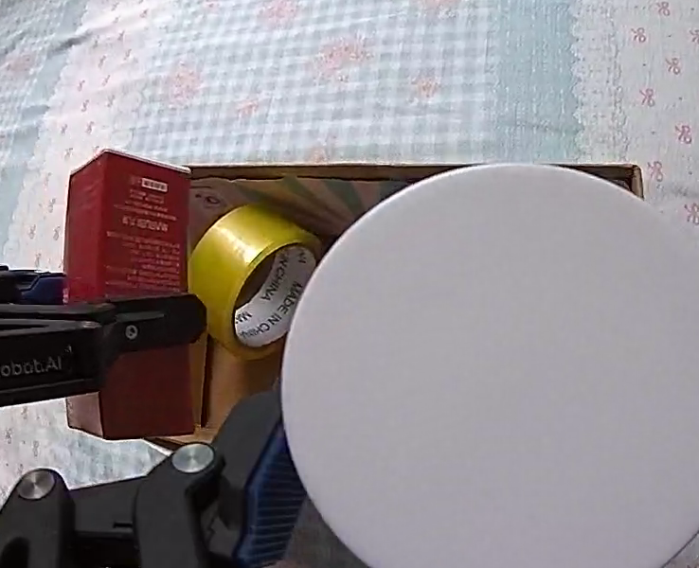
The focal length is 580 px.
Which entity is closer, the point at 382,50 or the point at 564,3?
the point at 564,3

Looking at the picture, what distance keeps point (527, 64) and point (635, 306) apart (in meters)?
0.382

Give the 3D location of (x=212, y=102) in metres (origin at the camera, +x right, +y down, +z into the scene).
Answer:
(-0.131, -0.158, 0.511)

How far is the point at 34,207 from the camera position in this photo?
57.6 cm

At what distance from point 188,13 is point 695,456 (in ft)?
2.068

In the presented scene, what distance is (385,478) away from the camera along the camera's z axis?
0.075 m

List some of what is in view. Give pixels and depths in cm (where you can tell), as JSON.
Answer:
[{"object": "cardboard box", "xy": [408, 170]}, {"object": "tub", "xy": [513, 385], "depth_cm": 7.5}, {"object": "tape roll", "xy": [247, 283]}, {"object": "red box", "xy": [129, 234]}]

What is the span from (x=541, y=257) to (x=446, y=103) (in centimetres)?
36.9

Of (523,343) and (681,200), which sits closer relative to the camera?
(523,343)

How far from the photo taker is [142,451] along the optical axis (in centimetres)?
44.2

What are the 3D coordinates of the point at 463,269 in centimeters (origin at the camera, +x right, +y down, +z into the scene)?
(1.6, -0.2, 8.1)

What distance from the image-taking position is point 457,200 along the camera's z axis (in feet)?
0.278

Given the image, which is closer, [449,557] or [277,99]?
[449,557]

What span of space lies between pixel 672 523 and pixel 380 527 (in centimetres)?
3.9

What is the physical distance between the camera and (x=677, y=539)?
0.065m

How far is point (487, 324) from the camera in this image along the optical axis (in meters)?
0.078

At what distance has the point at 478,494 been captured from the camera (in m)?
0.072

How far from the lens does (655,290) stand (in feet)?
0.245
